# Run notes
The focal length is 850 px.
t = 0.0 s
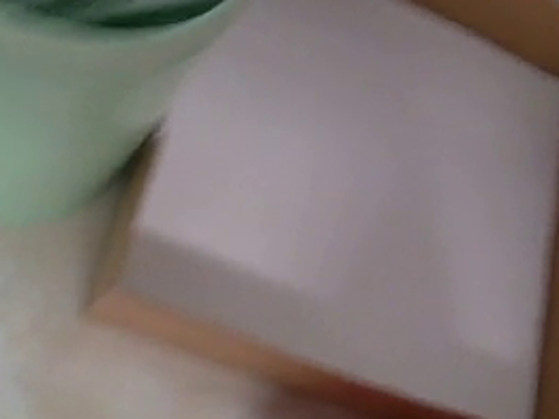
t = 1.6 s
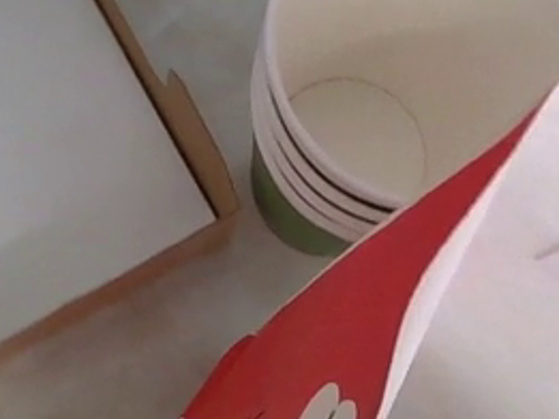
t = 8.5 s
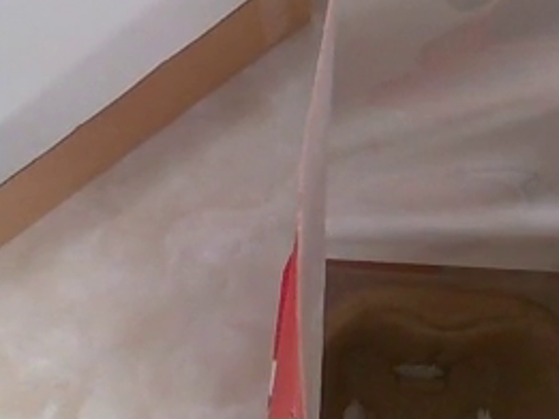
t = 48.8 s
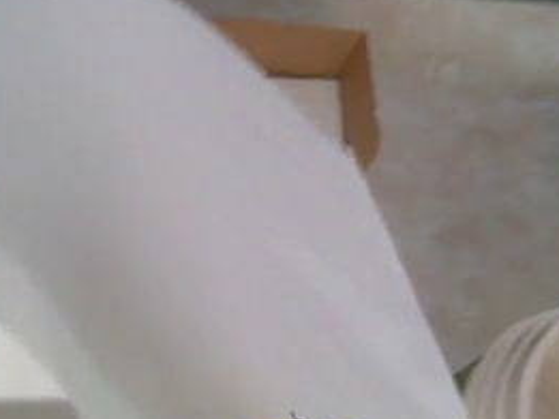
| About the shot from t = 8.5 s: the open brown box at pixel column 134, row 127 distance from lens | 319 millimetres |
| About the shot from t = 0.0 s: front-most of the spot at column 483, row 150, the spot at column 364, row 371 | the spot at column 364, row 371 |
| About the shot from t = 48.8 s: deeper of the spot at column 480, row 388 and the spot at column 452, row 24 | the spot at column 452, row 24 |
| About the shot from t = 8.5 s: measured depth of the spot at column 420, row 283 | 294 millimetres |
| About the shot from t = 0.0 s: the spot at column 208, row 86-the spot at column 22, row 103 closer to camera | the spot at column 22, row 103 |
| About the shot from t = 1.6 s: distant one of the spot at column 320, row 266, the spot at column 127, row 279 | the spot at column 320, row 266 |
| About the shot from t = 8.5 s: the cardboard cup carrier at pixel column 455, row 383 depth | 299 millimetres |
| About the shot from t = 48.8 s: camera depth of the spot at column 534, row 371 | 262 millimetres |
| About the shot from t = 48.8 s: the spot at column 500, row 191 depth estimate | 461 millimetres |
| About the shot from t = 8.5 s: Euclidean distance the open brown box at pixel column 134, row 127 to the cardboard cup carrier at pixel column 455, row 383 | 151 millimetres |
